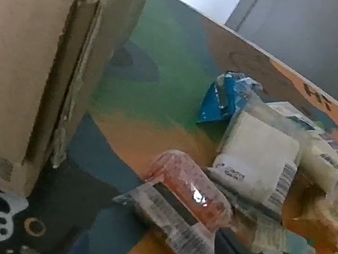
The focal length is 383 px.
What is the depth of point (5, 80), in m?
0.121
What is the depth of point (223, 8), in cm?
184.8
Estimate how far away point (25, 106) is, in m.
0.126
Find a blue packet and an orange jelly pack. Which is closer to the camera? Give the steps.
Blue packet: at (221, 97), depth ≈ 28.8 cm
Orange jelly pack: at (190, 192), depth ≈ 20.5 cm
Compare the depths: 20.5 < 28.8
Answer: orange jelly pack
